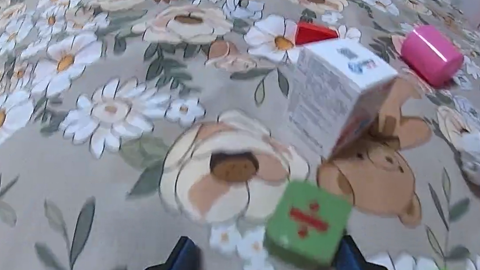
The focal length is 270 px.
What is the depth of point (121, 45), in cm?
18.0
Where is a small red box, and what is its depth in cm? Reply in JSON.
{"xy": [312, 33], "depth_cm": 22.2}
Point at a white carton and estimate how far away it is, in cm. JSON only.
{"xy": [334, 95], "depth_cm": 12.7}
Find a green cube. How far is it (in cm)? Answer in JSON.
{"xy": [306, 224], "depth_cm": 10.3}
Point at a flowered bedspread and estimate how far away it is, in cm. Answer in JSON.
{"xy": [93, 108], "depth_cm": 14.4}
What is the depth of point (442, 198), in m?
0.153
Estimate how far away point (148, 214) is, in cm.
11.7
